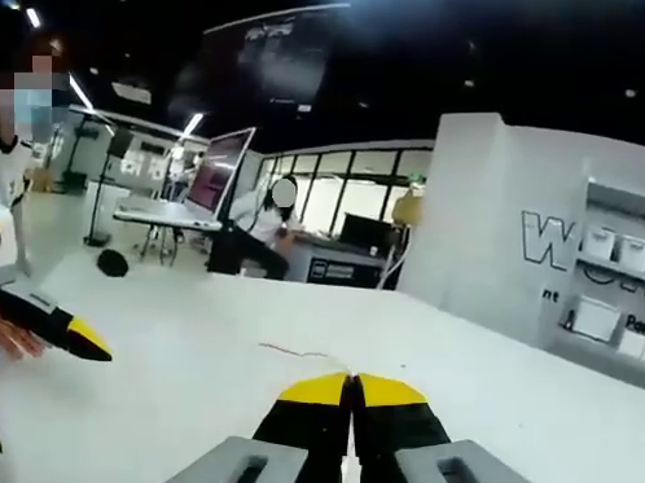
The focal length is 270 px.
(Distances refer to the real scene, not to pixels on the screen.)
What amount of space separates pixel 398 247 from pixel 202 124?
468.6cm

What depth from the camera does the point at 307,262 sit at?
237.2cm

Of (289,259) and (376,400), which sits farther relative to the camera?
(289,259)

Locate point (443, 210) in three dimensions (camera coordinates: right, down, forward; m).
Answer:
(1.285, -0.339, 2.698)

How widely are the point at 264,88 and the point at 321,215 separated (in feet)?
14.78

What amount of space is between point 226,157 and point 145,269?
0.35m

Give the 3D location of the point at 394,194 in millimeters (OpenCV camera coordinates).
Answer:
(1101, -725, 4068)

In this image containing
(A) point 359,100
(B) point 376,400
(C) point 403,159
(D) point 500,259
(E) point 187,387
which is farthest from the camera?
(C) point 403,159

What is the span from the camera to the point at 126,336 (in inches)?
10.98

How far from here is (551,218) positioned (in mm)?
1932

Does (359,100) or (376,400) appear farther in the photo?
(359,100)

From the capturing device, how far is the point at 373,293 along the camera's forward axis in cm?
100.1

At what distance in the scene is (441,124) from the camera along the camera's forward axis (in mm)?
2840

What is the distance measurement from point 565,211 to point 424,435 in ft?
9.49

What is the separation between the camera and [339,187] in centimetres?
490.9

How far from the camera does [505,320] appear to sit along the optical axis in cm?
212.6

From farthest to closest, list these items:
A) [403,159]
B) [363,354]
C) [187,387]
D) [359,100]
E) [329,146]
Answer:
[329,146] → [403,159] → [359,100] → [363,354] → [187,387]

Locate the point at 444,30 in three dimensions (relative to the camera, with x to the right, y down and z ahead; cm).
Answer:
(102.2, -189.2, 169.1)

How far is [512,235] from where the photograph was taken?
2.23m

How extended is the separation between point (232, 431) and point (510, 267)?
2761 millimetres

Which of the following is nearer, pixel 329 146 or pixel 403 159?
pixel 403 159

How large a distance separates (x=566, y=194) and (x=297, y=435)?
9.744 ft

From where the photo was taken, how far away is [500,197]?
2328 millimetres
